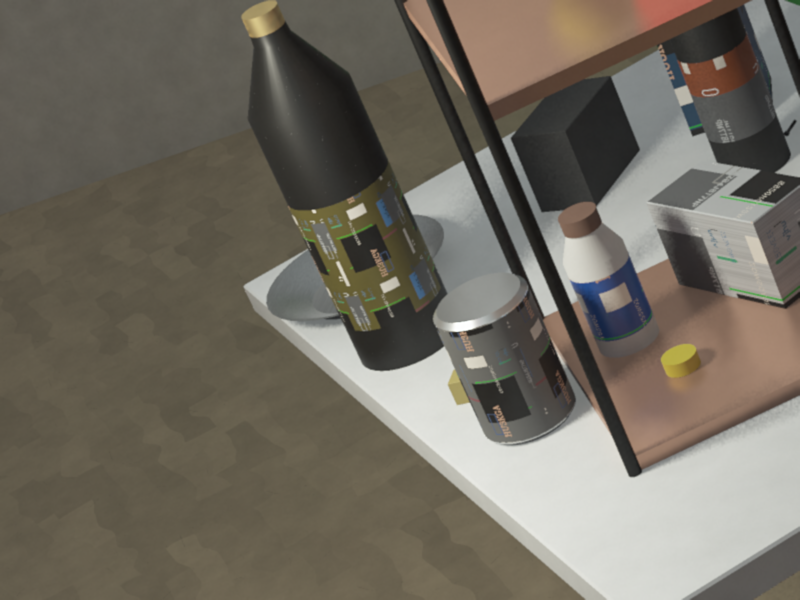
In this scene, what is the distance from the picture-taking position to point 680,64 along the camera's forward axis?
2166 mm

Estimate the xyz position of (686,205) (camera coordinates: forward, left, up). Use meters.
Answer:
(1.997, -0.215, 0.071)

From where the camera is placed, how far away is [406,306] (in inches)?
83.83

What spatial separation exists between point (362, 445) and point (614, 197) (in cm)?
163.6

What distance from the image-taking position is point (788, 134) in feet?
7.343

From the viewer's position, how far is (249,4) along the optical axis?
5.010 m

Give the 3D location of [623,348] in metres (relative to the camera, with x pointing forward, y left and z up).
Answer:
(1.995, -0.167, -0.036)

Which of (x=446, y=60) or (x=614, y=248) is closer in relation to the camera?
(x=446, y=60)

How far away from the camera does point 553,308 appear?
2.138m

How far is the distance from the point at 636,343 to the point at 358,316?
255mm

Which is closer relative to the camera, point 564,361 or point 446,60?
point 446,60

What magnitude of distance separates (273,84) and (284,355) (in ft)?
7.144

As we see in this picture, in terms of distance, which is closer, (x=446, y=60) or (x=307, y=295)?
(x=446, y=60)

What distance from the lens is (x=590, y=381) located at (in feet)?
6.025

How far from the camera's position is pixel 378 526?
364.4 centimetres

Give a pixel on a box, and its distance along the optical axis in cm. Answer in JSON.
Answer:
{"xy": [733, 232], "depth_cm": 195.9}

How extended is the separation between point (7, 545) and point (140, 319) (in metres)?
0.645

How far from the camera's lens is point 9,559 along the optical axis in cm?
398.6
